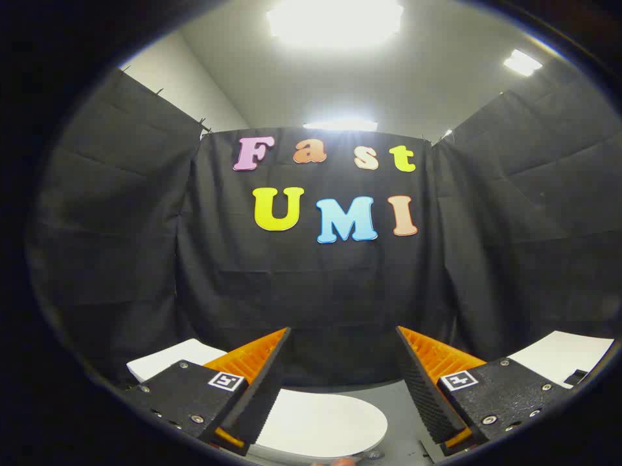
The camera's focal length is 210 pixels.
### Which sits closer to the camera, the surface at x=486, y=123 or the surface at x=293, y=117, in this frame?
1: the surface at x=293, y=117
2: the surface at x=486, y=123
2: the surface at x=486, y=123

### How far does the surface at x=306, y=274 lie from the point of view of this shot?
1: 58.1 centimeters
2: 122.4 centimeters
2: 122.4 centimeters

### The surface at x=403, y=393 is how far from the camera?
1: 135.5 centimeters
2: 222.3 centimeters
3: 82.5 centimeters
4: 364.7 centimeters
3: 82.5 centimeters

### Give me the range from the camera to the surface at x=335, y=276.
1: 121.5 centimeters
2: 188.0 centimeters
1: 121.5 centimeters

### How far is the surface at x=365, y=366 from where the picture was taken?
1: 102.3 centimeters
2: 22.2 centimeters
3: 47.7 centimeters
4: 10.4 centimeters
1: 102.3 centimeters

### How far away from the viewer does the surface at x=448, y=298 sit?
1: 35.5 centimeters
2: 21.1 centimeters
3: 101.1 centimeters
4: 59.9 centimeters
3: 101.1 centimeters

